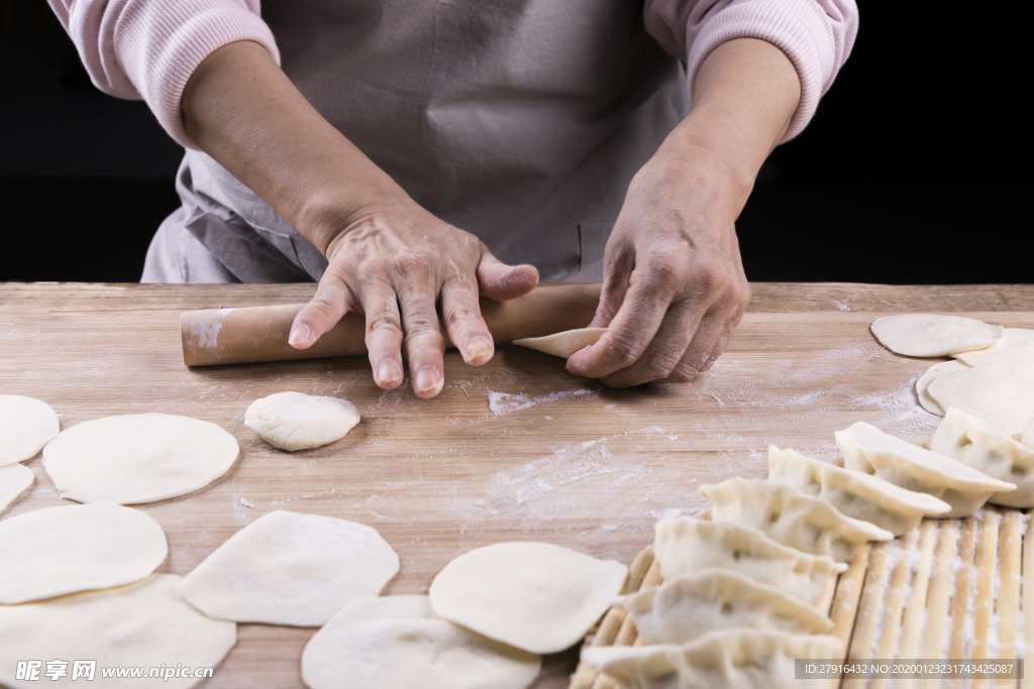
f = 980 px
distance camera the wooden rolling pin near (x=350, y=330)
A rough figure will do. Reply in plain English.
Looks like 0.58 metres.
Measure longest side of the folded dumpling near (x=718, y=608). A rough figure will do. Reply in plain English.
Looks like 0.08 metres.
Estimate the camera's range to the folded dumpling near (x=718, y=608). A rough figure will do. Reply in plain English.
I'd estimate 0.37 metres.
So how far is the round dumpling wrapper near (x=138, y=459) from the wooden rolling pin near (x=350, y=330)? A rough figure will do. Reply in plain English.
approx 0.15 metres
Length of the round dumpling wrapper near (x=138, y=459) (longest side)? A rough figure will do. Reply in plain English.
0.10 metres end to end.
